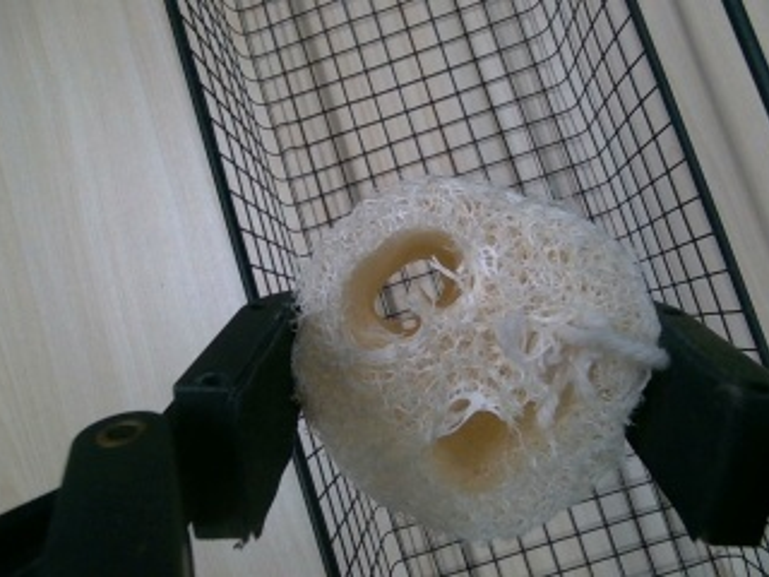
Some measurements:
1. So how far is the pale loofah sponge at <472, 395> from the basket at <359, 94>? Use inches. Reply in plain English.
A string stretched from the pale loofah sponge at <472, 395> to the basket at <359, 94> would measure 8.2 inches.
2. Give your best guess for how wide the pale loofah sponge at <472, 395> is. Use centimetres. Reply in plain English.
The pale loofah sponge at <472, 395> is approximately 5.7 centimetres in width.
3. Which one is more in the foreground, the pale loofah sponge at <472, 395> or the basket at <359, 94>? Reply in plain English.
Out of the pale loofah sponge at <472, 395> and the basket at <359, 94>, closest to the camera is the pale loofah sponge.
